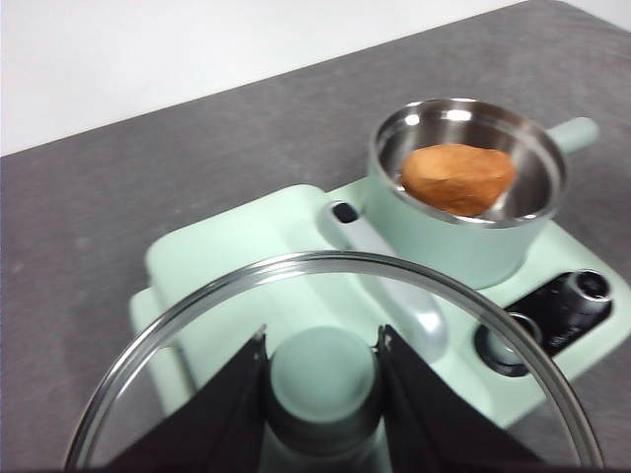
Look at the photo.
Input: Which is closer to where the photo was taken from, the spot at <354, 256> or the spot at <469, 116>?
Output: the spot at <354, 256>
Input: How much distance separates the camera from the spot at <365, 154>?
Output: It's about 23.0 in away.
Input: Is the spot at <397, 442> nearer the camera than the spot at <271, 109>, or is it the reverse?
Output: The spot at <397, 442> is closer to the camera.
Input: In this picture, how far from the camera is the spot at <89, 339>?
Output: 16.1 in.
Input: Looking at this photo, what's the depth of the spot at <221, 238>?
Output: Around 14.8 in.
